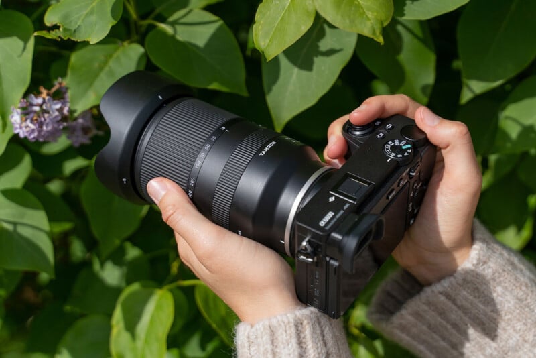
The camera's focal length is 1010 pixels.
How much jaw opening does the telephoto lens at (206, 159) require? 2.4 inches
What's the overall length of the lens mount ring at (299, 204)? 2.4 inches
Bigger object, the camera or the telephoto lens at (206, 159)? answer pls The camera
